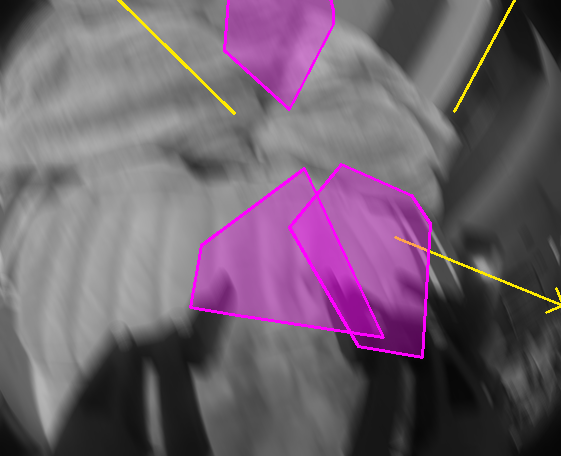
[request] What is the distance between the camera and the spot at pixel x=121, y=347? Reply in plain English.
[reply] Estimated at 2 inches.
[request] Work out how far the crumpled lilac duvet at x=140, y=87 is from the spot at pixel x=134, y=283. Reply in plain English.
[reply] Roughly 11 inches.
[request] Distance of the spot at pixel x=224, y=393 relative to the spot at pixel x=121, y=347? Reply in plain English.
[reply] Around 5 inches.
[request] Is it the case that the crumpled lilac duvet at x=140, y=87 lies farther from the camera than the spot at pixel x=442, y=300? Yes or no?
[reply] Yes
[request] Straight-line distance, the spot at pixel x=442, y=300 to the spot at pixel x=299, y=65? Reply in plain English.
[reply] Around 15 inches, point to point.
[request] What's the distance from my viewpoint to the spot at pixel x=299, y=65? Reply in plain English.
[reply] Somewhere near 11 inches.
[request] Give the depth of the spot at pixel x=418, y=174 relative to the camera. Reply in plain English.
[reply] It's 16 inches away.
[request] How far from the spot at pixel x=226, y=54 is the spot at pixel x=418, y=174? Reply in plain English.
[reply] Looks like 17 inches.
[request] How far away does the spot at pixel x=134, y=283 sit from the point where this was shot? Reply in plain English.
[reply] Estimated at 6 inches.
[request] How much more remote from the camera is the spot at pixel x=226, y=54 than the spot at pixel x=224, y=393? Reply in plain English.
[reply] 4 inches more distance.
